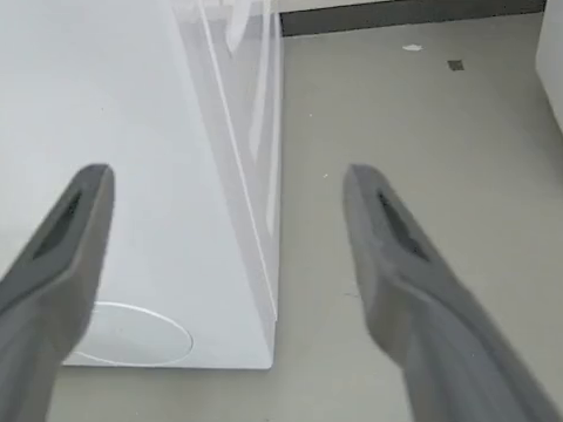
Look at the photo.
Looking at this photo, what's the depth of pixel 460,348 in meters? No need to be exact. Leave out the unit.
0.08
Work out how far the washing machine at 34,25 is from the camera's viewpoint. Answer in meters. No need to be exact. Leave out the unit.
0.23
